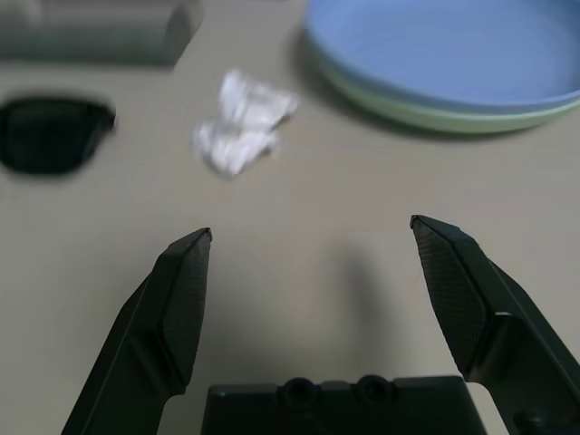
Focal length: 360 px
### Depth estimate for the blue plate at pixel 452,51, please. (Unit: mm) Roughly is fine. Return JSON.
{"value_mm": 256}

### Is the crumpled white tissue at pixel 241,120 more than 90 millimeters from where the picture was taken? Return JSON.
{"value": true}

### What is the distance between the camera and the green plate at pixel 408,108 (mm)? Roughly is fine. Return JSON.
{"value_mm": 191}

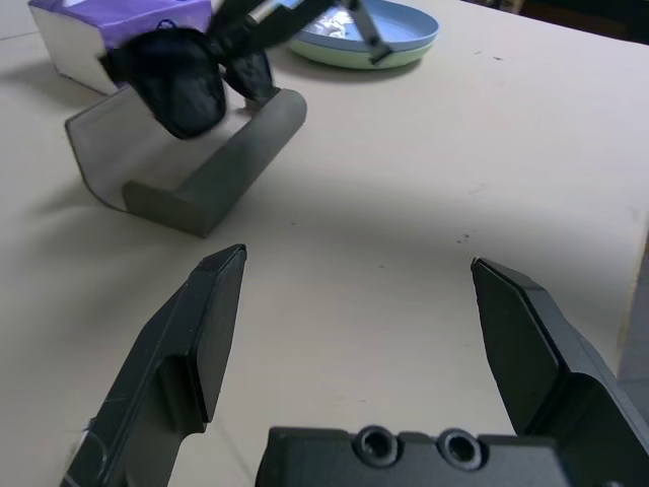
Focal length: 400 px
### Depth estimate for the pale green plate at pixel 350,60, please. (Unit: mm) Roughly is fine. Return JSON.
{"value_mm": 412}

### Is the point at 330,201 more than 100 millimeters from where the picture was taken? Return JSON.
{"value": true}

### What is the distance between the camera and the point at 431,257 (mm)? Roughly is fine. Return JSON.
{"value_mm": 251}

